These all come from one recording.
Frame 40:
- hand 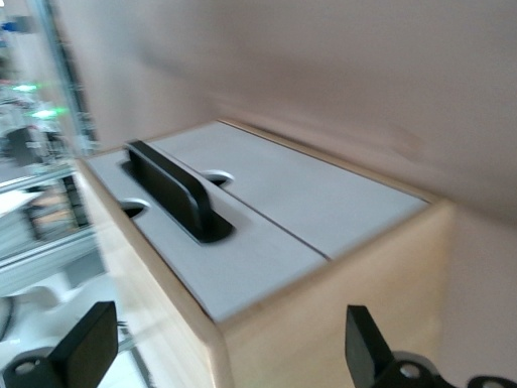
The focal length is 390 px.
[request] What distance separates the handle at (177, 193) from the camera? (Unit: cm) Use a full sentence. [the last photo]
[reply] The distance from the camera to the handle at (177, 193) is 29.2cm.
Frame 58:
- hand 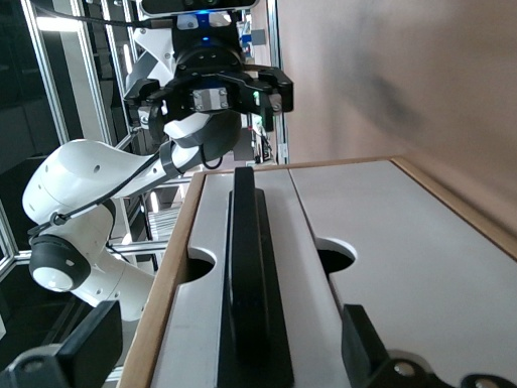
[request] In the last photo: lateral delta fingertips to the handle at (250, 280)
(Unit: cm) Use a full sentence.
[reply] Compared with the fingertips, the handle at (250, 280) sits off to the side by 0.7cm to the right.
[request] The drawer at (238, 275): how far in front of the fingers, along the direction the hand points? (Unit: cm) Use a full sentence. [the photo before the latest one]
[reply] The fingertips would draw even with the drawer at (238, 275) after a forward move of 6.2cm.
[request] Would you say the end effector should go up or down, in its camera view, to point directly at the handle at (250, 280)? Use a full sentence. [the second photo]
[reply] Judging by the wrist camera, the tool tip reaches alignment with the handle at (250, 280) by moving up.
